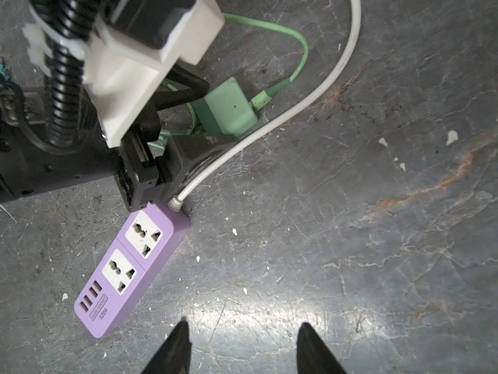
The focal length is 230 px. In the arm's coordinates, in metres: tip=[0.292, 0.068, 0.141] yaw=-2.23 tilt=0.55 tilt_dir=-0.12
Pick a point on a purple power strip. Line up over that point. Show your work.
Purple power strip: pixel (129, 273)
Where the gripper would land: (282, 256)
Error right in the image ≈ -0.154 m
Error up in the image ≈ -0.020 m
Image right, in the arm's axes = (cos(yaw), sin(yaw)) = (cos(-2.23), sin(-2.23)) = (-0.612, -0.790)
Image up, in the arm's axes = (-sin(yaw), cos(yaw)) = (0.790, -0.612)
Move = error right * image right + error up * image up = -0.154 * (-0.612, -0.790) + (-0.020) * (0.790, -0.612) = (0.078, 0.134) m
Target = tip + move = (0.292, 0.068) + (0.078, 0.134) = (0.370, 0.202) m
Distance to move = sqrt(0.078^2 + 0.134^2) = 0.155 m
Lined up before the move (within 0.02 m)? 0.155 >= 0.02, so no
